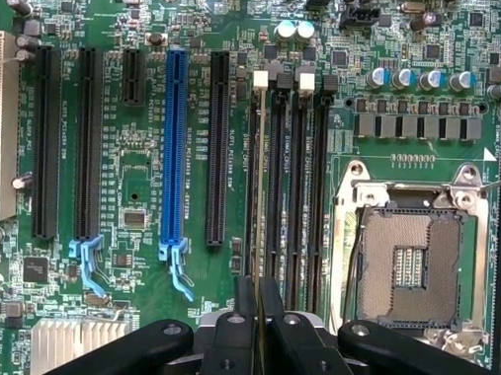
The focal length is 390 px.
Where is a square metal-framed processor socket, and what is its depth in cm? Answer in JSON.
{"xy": [409, 265], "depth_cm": 19.1}
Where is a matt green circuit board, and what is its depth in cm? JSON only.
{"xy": [137, 169], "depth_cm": 19.0}
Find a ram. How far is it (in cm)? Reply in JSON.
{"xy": [258, 197], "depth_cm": 18.7}
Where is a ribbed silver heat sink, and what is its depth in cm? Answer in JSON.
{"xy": [80, 337], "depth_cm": 18.5}
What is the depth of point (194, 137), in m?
0.19
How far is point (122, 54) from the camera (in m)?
0.19
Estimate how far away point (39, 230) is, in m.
0.18
